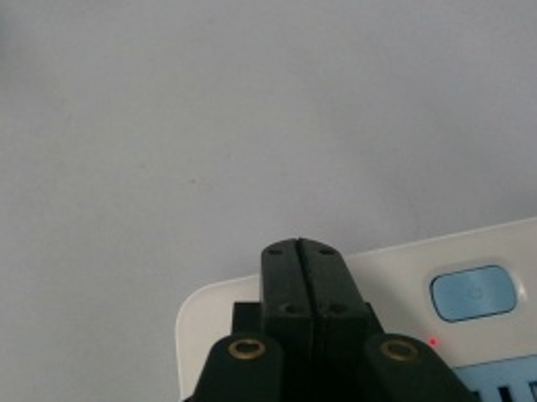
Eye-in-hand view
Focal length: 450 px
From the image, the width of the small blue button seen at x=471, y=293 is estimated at 0.011 meters.
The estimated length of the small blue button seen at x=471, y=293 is 0.018 meters.
